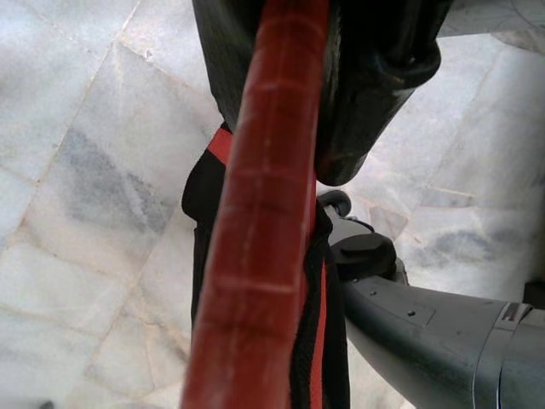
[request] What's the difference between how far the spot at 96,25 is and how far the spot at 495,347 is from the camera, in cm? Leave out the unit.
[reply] 39.7
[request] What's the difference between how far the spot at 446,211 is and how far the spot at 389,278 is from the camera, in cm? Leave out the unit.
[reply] 41.2
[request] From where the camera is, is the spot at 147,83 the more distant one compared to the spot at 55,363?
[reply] nope
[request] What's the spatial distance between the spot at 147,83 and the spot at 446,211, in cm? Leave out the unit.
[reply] 66.6
